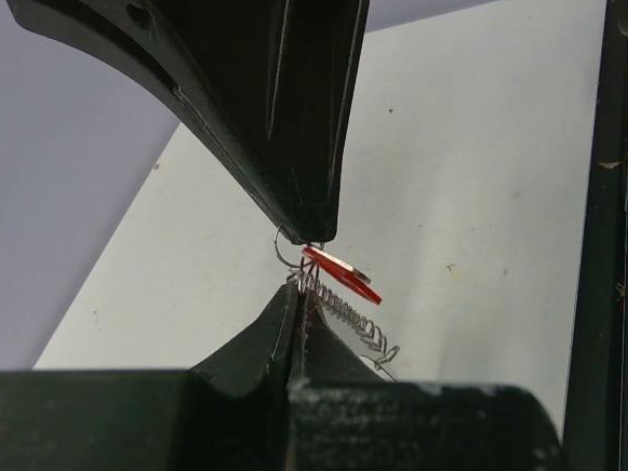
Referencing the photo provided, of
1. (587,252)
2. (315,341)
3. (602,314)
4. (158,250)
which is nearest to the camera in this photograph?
(315,341)

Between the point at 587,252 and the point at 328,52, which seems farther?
the point at 587,252

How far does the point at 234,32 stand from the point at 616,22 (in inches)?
21.29

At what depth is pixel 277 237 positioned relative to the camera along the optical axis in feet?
1.78

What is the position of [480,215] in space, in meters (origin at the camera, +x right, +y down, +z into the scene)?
(0.165, -0.020, 0.423)

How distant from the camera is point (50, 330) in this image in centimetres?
66.7

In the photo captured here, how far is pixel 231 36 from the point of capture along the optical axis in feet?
0.39

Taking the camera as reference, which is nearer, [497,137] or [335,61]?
[335,61]

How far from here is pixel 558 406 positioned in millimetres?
307

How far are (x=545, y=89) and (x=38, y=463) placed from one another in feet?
1.80

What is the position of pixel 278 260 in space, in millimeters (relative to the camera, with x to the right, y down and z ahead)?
(-43, 31, 519)

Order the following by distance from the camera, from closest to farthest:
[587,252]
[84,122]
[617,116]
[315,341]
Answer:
1. [315,341]
2. [587,252]
3. [617,116]
4. [84,122]

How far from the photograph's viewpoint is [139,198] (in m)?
0.77

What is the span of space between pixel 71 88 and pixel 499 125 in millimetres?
645

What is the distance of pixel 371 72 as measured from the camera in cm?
63.9

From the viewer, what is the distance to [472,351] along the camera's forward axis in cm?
35.6

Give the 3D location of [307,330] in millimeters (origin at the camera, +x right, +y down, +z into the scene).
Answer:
(-2, 23, 102)

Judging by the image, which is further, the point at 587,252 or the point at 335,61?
the point at 587,252

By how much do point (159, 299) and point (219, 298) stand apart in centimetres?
11.1

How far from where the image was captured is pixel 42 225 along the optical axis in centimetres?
65.5

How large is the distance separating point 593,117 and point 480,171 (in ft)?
0.39

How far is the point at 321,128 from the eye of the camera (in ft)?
0.44

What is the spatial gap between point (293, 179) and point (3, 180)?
0.65 meters
